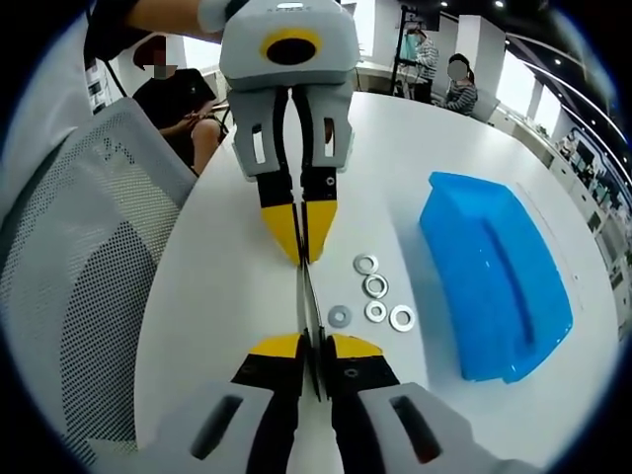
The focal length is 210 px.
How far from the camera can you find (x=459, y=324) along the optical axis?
0.380 ft

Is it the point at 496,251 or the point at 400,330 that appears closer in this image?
the point at 400,330

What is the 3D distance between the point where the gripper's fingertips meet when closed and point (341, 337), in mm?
23

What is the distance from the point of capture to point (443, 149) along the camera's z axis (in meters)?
0.30

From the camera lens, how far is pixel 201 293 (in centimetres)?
13.7

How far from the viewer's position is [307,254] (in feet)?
0.48

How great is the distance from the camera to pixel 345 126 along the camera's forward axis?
4.71 inches

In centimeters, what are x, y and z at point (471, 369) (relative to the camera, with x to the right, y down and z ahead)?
(10.4, 8.6, 9.1)

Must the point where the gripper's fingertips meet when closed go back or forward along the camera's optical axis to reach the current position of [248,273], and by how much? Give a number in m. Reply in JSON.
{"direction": "forward", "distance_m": 0.025}

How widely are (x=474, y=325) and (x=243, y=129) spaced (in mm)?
195

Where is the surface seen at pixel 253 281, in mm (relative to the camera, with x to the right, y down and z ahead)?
(-47, 30, 146)

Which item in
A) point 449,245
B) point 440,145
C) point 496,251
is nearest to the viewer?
point 449,245

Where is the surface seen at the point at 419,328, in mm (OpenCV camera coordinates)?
(71, 61, 124)

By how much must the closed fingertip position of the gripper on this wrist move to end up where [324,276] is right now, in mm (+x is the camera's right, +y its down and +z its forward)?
(1, -36, 25)

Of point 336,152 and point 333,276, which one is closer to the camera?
point 336,152

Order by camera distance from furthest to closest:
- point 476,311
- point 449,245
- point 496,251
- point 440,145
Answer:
point 440,145 > point 496,251 > point 449,245 > point 476,311

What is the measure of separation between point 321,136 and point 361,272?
3.91 inches

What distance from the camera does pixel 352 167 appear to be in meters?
0.24

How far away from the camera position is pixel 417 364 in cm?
10.8

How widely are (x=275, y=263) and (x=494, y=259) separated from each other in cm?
21.4

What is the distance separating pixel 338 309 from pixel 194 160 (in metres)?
0.77

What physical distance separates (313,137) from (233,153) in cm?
19.4

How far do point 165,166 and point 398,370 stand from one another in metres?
0.30

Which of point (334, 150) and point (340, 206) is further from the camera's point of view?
point (340, 206)

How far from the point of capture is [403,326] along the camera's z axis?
0.12 metres

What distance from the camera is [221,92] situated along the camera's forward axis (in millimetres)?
2884

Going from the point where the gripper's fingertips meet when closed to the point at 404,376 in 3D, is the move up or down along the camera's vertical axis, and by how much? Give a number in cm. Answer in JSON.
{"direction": "down", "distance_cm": 2.5}
